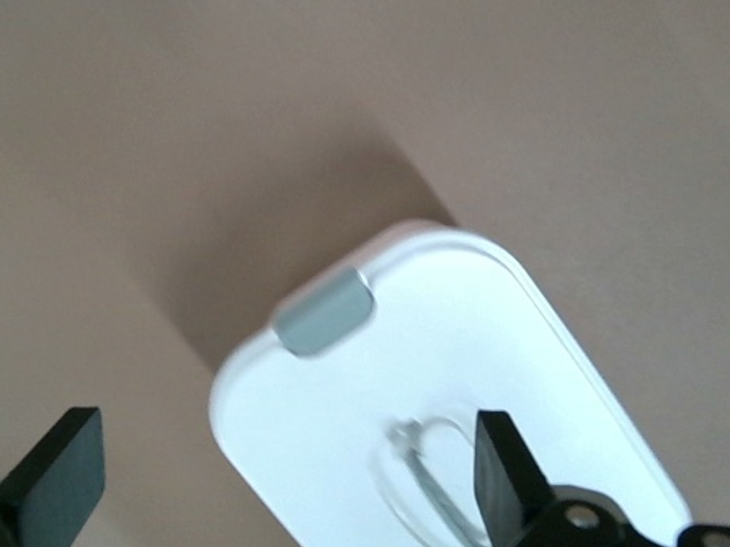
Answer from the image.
the lid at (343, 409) left/right of gripper ... right
the lid observed depth (millimeters) ... 418
